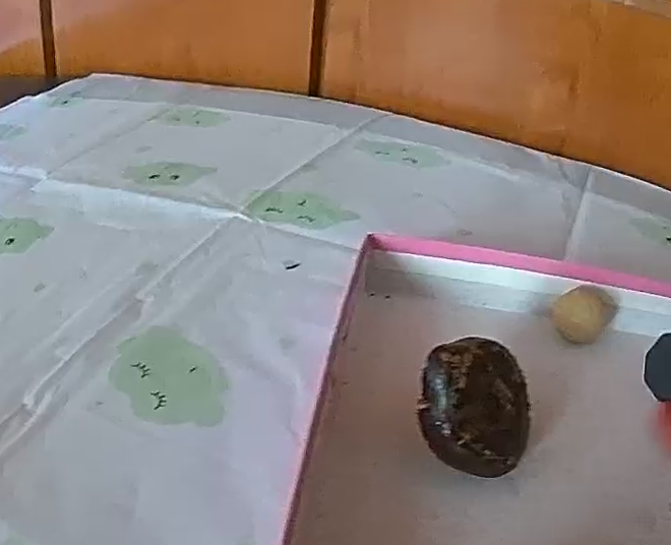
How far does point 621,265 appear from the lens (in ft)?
1.151

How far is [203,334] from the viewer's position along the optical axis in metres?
0.274

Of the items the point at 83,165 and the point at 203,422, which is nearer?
the point at 203,422

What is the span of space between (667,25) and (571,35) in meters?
0.081

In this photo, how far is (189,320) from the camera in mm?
283

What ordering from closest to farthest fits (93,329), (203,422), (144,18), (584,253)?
(203,422) < (93,329) < (584,253) < (144,18)

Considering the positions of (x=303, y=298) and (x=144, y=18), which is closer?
(x=303, y=298)

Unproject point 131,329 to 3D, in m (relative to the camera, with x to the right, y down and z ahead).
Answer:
(-0.094, 0.024, 0.276)

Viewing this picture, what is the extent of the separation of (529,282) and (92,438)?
0.206m

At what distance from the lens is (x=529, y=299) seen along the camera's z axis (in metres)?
0.291

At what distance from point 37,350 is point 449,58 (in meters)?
0.416

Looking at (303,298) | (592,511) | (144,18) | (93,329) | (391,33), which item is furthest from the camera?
(144,18)

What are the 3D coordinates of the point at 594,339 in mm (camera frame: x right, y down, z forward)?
(119, 28, 270)

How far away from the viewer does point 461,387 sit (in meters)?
0.196

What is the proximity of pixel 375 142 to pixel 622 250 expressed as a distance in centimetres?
20.0

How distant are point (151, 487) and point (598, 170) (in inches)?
16.81

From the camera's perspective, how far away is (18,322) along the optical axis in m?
0.279

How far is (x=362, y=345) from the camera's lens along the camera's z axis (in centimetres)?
26.6

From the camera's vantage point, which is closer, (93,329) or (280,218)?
(93,329)

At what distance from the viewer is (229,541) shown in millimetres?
185

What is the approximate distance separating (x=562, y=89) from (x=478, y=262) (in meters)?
0.287

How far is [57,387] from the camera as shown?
242 mm

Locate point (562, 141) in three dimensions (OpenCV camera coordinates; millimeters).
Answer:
(195, -121, 517)
